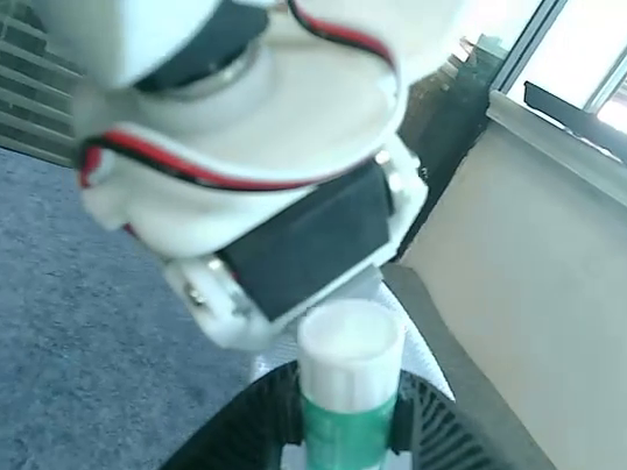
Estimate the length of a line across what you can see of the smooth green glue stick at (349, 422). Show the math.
Real size ≈ 1.9 cm
Edge pixels: (303, 417), (391, 427)
Apparent size = √((391 − 303)² + (427 − 417)²) = 89 px
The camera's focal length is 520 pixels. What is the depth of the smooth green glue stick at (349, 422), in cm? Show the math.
Distance = focal length × real size / apparent size = 520 × 1.9 / 89 = 11.1 cm
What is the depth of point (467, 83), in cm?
75.7
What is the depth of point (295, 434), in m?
0.114
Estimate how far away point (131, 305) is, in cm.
41.3
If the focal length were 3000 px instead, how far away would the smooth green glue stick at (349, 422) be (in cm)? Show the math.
Distance = focal length × real size / apparent size = 3000 × 1.9 / 89 = 64.0 cm
